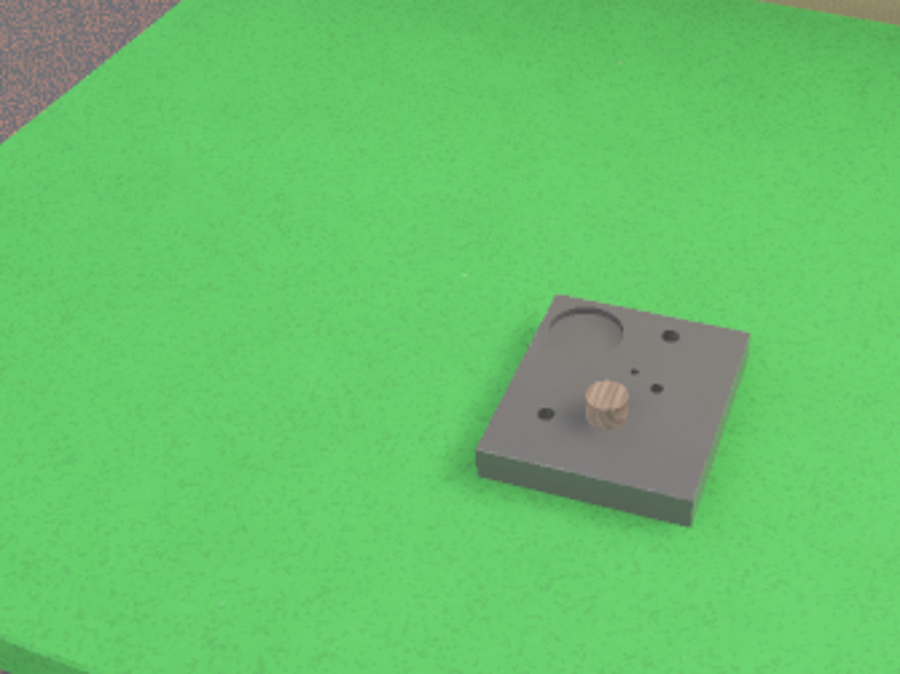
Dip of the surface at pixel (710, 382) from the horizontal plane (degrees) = 0
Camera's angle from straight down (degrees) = 49
